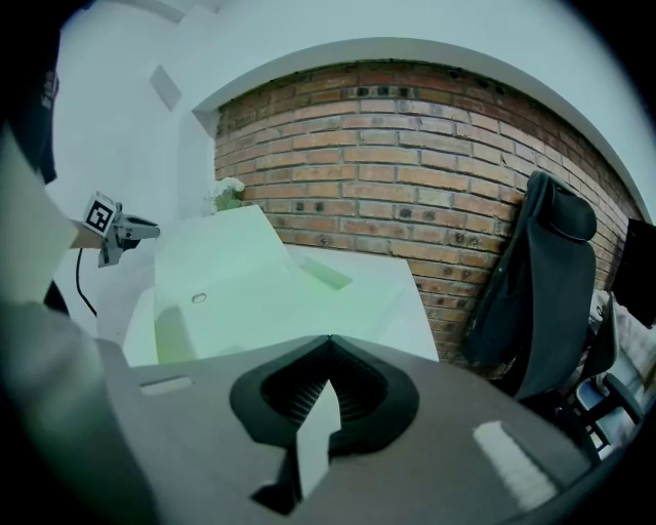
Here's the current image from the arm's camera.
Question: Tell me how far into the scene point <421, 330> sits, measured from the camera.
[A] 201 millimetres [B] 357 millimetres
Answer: A

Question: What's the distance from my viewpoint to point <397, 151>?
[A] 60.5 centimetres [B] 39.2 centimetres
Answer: B

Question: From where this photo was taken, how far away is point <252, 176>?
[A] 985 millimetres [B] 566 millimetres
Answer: B

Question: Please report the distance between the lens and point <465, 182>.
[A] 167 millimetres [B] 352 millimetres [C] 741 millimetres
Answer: B

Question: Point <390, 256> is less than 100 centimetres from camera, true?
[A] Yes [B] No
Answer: A

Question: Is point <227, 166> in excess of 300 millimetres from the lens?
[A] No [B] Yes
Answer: B

